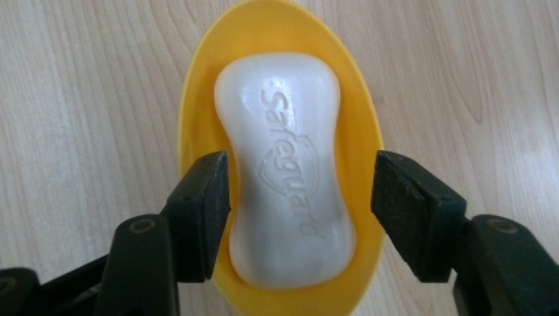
what depth is the soap at (286, 171) at
(in cm) Round it.
=> About 11 centimetres
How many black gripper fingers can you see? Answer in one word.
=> Two
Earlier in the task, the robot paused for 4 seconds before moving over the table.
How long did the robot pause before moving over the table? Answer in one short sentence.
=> It paused for 4 seconds.
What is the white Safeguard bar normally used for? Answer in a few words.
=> Washing hands and body
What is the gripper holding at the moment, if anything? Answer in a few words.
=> Nothing, its jaws are open
Give me the depth of the surface at (514, 158). (in cm) Round it.
=> About 18 centimetres
Give the depth of the surface at (173, 90) relative to the camera. (in cm) Round it.
=> About 16 centimetres
